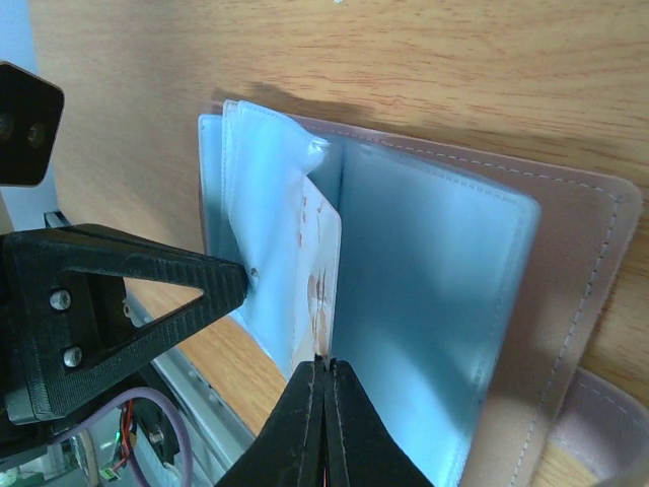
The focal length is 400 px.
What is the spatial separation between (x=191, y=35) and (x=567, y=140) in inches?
6.46

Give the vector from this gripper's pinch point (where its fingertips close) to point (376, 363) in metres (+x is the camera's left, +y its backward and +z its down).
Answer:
(-0.017, -0.029, 0.005)

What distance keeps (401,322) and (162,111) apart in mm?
176

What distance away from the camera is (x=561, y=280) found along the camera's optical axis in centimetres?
8.6

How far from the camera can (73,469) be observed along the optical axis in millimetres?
893

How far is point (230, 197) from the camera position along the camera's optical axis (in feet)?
0.514

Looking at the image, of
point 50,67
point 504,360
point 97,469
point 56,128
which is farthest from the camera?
point 97,469

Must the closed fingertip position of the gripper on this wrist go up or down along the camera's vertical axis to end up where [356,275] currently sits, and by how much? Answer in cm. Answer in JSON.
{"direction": "up", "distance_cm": 2.3}

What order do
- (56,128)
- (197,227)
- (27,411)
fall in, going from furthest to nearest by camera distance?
(197,227) > (56,128) > (27,411)

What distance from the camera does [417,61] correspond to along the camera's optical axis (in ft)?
0.331

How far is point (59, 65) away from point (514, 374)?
0.427m

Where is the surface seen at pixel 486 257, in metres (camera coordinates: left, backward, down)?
(-0.038, -0.092, 0.004)

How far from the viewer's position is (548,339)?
0.090 metres

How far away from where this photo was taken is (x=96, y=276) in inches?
6.48

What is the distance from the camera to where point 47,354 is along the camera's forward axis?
0.433 feet

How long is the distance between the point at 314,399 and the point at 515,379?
0.180 ft

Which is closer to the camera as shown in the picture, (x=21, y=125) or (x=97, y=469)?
(x=21, y=125)

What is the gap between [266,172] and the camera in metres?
0.136

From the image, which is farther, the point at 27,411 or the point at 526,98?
the point at 27,411

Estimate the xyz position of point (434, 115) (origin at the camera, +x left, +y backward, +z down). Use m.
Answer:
(-0.028, -0.100, -0.032)

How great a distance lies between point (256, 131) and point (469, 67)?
0.072m

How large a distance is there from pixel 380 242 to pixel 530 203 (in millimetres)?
42

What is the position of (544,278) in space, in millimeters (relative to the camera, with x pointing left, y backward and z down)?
(-50, -88, 8)

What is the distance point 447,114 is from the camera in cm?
9.8

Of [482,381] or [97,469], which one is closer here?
[482,381]

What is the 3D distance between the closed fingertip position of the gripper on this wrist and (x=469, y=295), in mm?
41

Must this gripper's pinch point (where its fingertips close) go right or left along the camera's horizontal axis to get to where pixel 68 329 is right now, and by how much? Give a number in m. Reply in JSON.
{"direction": "left", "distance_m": 0.089}
